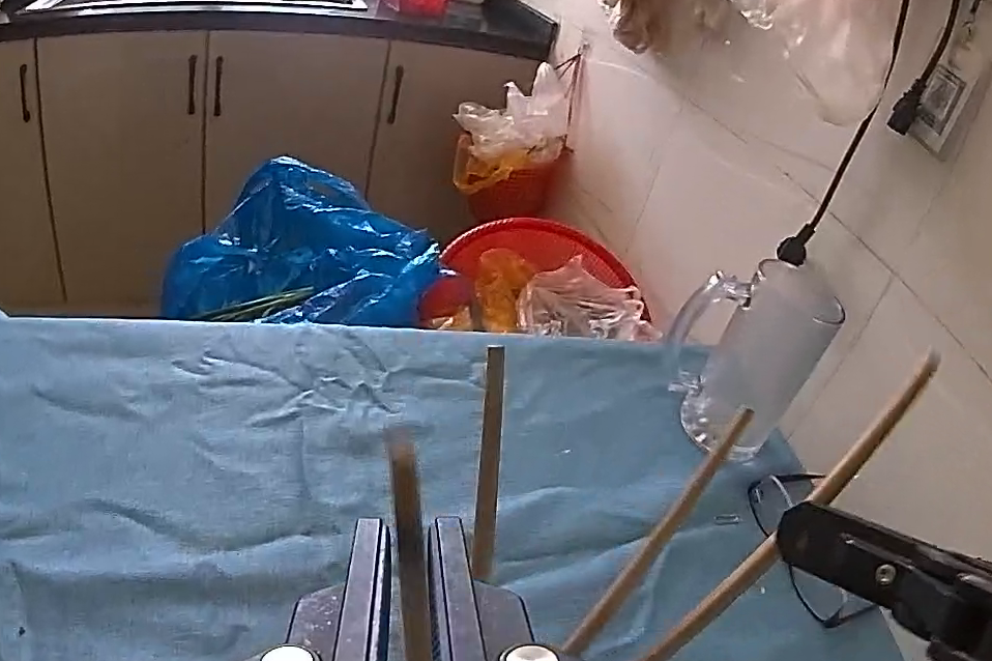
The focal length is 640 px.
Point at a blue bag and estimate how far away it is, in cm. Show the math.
Position in the image: (297, 226)
Edge pixels: (201, 237), (436, 246)
Size in pixels = √((436 − 201)² + (246 − 237)²) = 235 px
Actual size ≈ 28.0 cm
Distance = focal length × actual size ÷ size in pixels = 640 × 28.0 ÷ 235 = 76.3 cm
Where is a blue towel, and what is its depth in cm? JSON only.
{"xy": [113, 507], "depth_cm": 34.1}
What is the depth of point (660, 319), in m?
0.899
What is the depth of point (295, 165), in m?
0.819
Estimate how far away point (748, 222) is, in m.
0.700
